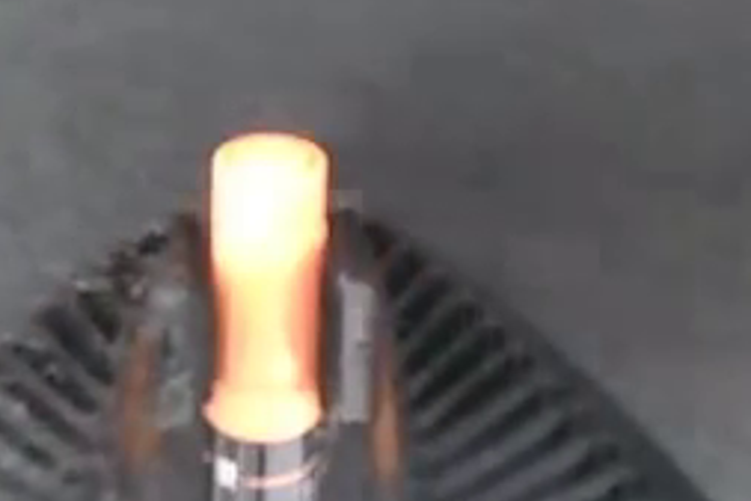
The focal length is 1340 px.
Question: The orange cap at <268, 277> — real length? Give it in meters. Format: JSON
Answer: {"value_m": 0.030}

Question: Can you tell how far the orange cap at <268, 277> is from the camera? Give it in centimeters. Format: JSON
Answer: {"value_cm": 12.4}

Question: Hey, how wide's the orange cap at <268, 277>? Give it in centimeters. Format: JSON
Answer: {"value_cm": 1.0}

